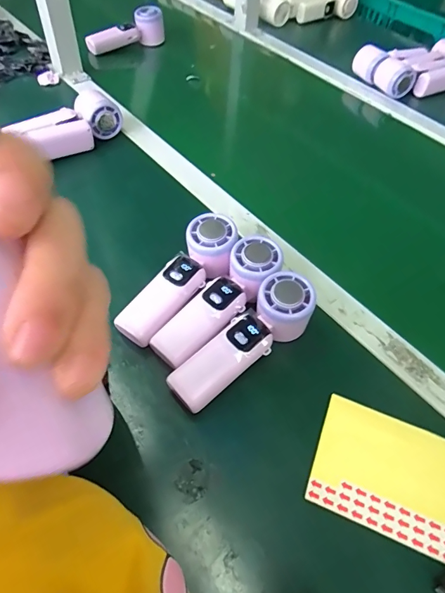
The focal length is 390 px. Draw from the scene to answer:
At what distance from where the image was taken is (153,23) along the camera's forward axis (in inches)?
31.97

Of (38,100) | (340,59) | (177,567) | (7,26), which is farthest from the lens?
(340,59)

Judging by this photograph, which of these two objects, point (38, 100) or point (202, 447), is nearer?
point (202, 447)

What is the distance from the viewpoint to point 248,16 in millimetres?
887

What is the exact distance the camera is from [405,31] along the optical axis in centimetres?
101.1

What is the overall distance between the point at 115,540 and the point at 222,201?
0.42 m

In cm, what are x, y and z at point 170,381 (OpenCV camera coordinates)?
(-4.8, 7.9, 36.2)

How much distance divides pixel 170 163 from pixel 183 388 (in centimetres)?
36.7

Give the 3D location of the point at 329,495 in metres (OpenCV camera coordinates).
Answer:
(0.089, 0.166, 0.327)

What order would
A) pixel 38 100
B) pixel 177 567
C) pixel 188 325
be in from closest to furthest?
pixel 177 567 < pixel 188 325 < pixel 38 100

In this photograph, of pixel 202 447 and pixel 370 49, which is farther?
pixel 370 49

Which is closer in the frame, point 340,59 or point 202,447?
point 202,447

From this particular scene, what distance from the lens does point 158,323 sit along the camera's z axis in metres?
0.39

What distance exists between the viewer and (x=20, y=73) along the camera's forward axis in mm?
727

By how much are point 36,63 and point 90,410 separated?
33.61 inches

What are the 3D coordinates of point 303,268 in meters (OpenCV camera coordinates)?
(0.098, -0.034, 0.471)

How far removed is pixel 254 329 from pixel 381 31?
104.9cm

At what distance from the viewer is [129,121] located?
642mm

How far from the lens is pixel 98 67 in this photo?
832mm

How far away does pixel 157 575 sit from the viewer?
0.23 m

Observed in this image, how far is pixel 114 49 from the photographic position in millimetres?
818

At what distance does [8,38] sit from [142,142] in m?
0.44

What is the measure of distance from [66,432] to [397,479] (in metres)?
0.33
